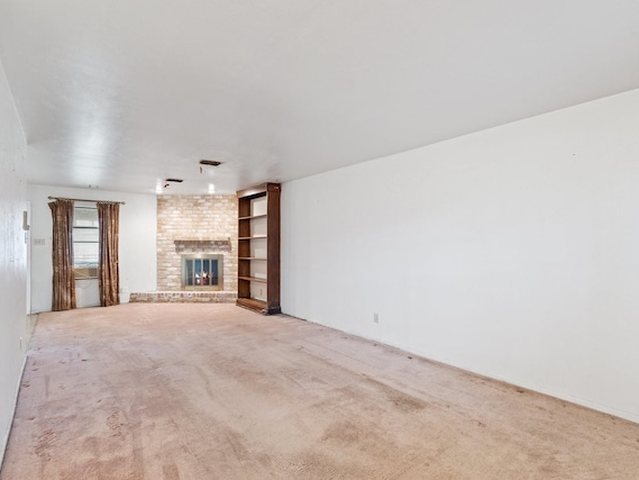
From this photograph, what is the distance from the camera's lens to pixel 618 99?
2.79m

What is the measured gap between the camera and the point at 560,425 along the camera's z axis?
261 cm

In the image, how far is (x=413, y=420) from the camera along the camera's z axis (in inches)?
104

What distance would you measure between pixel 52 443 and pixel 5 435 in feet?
0.92

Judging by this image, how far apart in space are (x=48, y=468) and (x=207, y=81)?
2582 millimetres

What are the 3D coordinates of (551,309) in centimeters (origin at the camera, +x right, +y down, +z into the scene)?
(200, 60, 313)

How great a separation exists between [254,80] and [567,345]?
10.7 ft

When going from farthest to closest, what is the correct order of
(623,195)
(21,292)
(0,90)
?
(21,292) → (623,195) → (0,90)

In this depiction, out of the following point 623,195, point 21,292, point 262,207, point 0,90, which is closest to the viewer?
point 0,90

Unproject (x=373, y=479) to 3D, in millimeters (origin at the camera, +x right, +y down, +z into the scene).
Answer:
(297, 1325, 1982)

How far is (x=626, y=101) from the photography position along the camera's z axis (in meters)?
2.76

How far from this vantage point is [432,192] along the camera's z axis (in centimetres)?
409

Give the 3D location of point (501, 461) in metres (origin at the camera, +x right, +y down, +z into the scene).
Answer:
(1.10, 1.33, 2.18)

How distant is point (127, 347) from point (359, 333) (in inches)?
119

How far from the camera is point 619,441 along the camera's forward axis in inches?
95.3

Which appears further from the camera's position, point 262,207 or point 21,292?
point 262,207

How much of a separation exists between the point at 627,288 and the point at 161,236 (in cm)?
798

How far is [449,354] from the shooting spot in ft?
12.8

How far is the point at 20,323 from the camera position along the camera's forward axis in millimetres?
3292

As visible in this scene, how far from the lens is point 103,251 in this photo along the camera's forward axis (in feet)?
23.6

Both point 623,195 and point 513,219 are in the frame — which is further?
point 513,219

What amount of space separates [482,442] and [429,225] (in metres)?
2.31

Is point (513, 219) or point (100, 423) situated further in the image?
point (513, 219)
